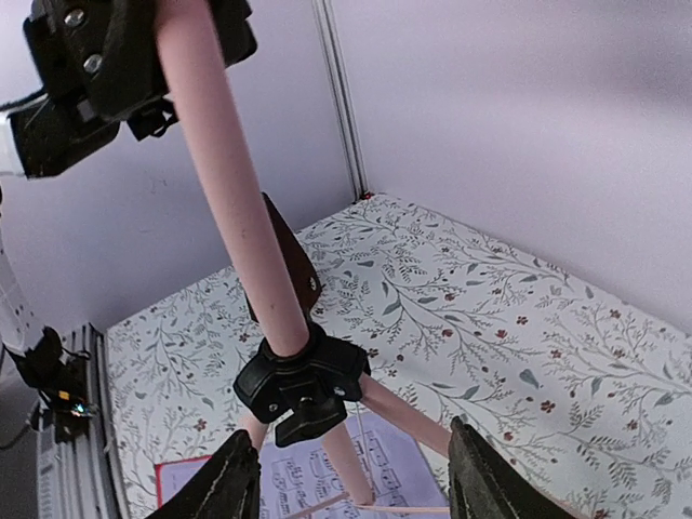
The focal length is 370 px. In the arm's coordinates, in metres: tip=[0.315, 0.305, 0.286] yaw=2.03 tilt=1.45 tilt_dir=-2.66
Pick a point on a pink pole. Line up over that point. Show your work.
Pink pole: pixel (381, 400)
Spot straight below the gripper: below the picture
Offset right in the picture ~ 0.005 m
Offset up in the picture ~ 0.050 m
Picture right, in the arm's axes = (cos(yaw), sin(yaw)) = (cos(2.03), sin(2.03)) = (-0.443, 0.896)
Picture up, in the arm's axes = (-sin(yaw), cos(yaw)) = (-0.896, -0.443)
Move = offset right * picture right + offset up * picture up = 0.005 * (-0.443, 0.896) + 0.050 * (-0.896, -0.443) = (-0.047, -0.018) m
Goal = tip + move = (0.315, 0.305) + (-0.047, -0.018) = (0.268, 0.287) m
Length of the move = sqrt((-0.047)**2 + (-0.018)**2) = 0.050 m
Lined up to begin with (within 0.02 m)? 0.050 >= 0.02, so no
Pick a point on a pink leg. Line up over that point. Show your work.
Pink leg: pixel (337, 443)
Spot straight below the gripper: below the picture
Offset right in the picture ~ -0.027 m
Offset up in the picture ~ 0.060 m
Picture right, in the arm's axes = (cos(yaw), sin(yaw)) = (cos(2.03), sin(2.03)) = (-0.443, 0.896)
Picture up, in the arm's axes = (-sin(yaw), cos(yaw)) = (-0.896, -0.443)
Move = offset right * picture right + offset up * picture up = -0.027 * (-0.443, 0.896) + 0.060 * (-0.896, -0.443) = (-0.042, -0.051) m
Goal = tip + move = (0.315, 0.305) + (-0.042, -0.051) = (0.273, 0.254) m
Length of the move = sqrt((-0.042)**2 + (-0.051)**2) = 0.066 m
Lined up to begin with (within 0.02 m)? 0.066 >= 0.02, so no
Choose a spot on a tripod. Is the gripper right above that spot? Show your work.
Tripod: pixel (304, 372)
Spot straight below the gripper: below the picture
Offset right in the picture ~ -0.023 m
Offset up in the picture ~ 0.048 m
Picture right, in the arm's axes = (cos(yaw), sin(yaw)) = (cos(2.03), sin(2.03)) = (-0.443, 0.896)
Picture up, in the arm's axes = (-sin(yaw), cos(yaw)) = (-0.896, -0.443)
Move = offset right * picture right + offset up * picture up = -0.023 * (-0.443, 0.896) + 0.048 * (-0.896, -0.443) = (-0.033, -0.042) m
Goal = tip + move = (0.315, 0.305) + (-0.033, -0.042) = (0.282, 0.263) m
Length of the move = sqrt((-0.033)**2 + (-0.042)**2) = 0.053 m
Lined up (within 0.02 m)? 0.053 >= 0.02, so no
